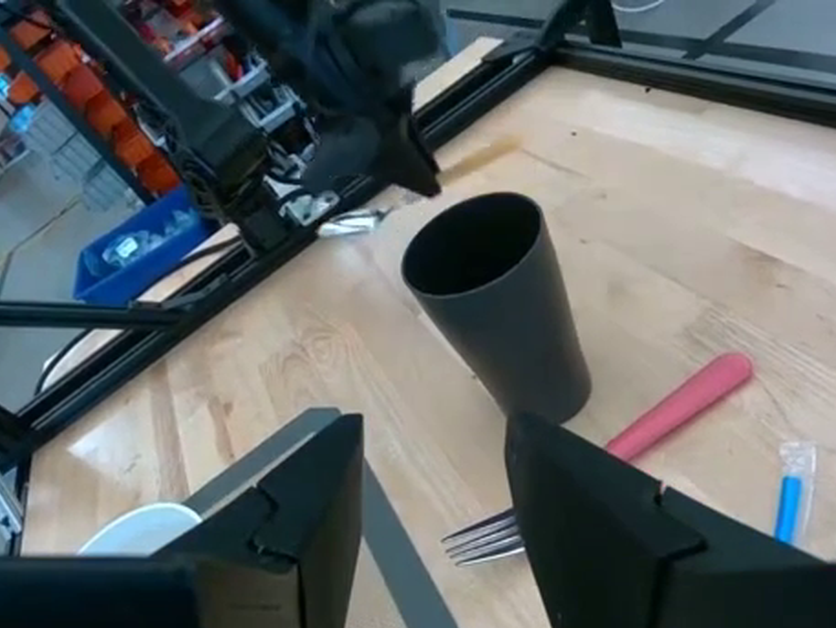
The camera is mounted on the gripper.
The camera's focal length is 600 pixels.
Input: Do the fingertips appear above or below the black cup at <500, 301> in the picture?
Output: below
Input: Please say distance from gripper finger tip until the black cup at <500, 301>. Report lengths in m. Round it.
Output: 0.18 meters
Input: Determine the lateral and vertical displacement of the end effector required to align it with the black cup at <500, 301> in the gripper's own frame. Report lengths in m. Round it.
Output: 0.05 meters to the right, 0.03 meters down
